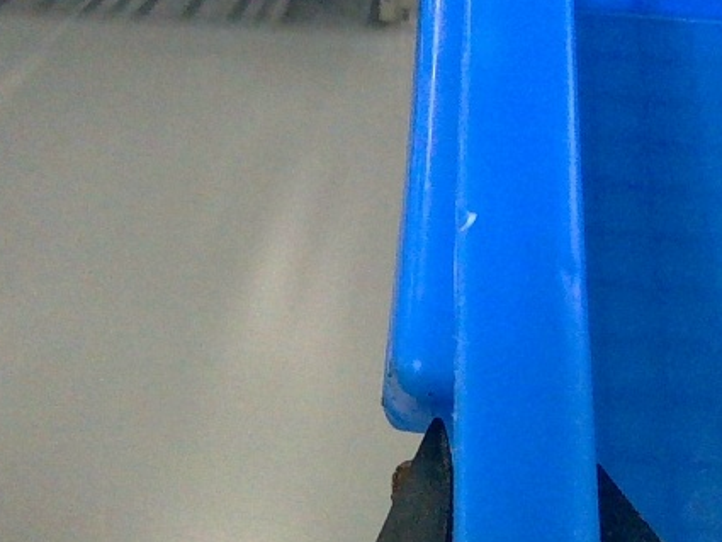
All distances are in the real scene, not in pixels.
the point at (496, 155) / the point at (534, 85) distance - 1 cm
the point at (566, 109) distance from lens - 8 cm
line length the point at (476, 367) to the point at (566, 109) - 3 cm
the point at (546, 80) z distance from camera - 9 cm
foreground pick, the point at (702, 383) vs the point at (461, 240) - the point at (461, 240)
